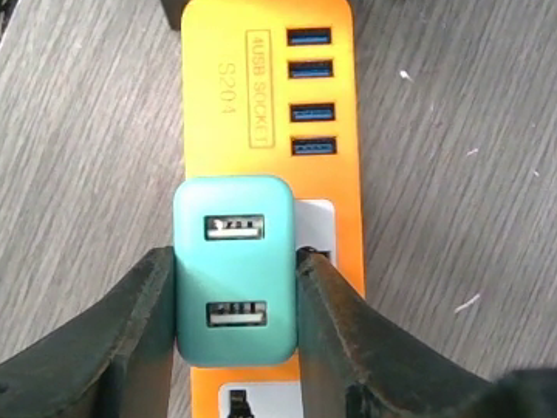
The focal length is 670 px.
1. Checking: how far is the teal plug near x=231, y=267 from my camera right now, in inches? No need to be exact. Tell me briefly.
The distance between the lens and the teal plug near x=231, y=267 is 5 in.
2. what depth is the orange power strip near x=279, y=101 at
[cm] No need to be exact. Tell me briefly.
The orange power strip near x=279, y=101 has a depth from the camera of 18 cm.
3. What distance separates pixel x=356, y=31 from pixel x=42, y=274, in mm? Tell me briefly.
Straight-line distance, pixel x=356, y=31 to pixel x=42, y=274: 130 mm.
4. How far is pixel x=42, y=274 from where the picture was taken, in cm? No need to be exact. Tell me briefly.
The distance from the camera to pixel x=42, y=274 is 22 cm.
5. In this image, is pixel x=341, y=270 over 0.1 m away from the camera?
Yes
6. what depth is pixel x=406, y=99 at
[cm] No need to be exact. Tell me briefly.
Along the camera's viewing axis, pixel x=406, y=99 is 22 cm out.
